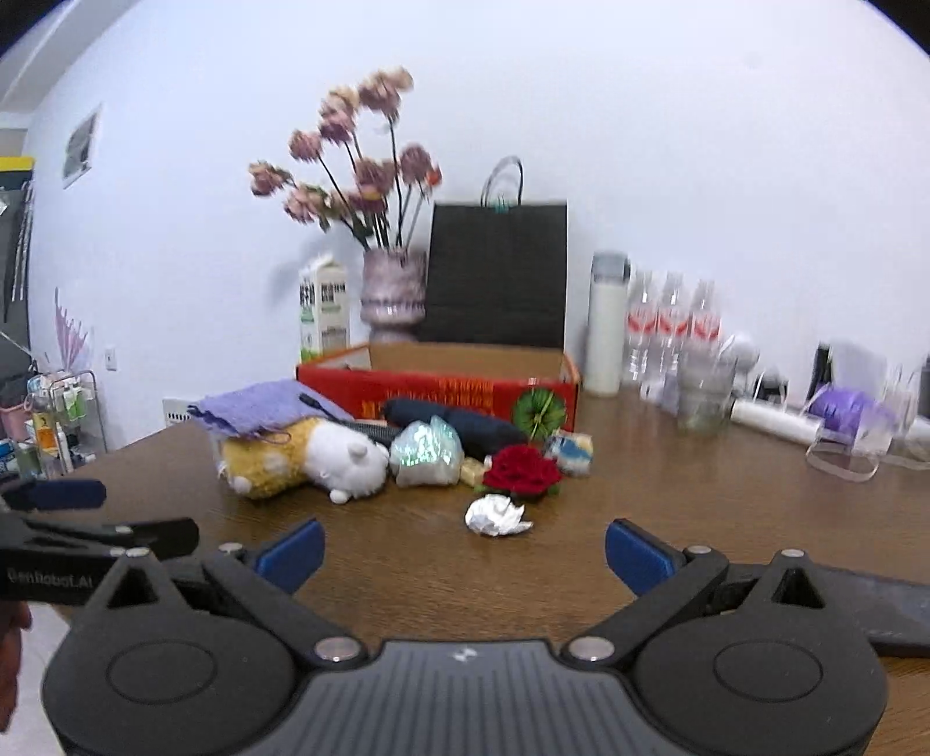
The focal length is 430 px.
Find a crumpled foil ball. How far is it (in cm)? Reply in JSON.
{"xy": [497, 516], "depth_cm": 28.6}
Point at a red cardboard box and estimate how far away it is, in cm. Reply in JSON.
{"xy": [442, 390], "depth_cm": 46.5}
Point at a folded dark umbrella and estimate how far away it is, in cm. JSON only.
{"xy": [460, 425], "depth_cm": 39.6}
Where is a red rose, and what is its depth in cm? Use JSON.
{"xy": [521, 471], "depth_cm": 33.3}
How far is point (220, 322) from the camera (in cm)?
104.8
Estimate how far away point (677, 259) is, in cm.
72.9
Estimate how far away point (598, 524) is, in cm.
30.6
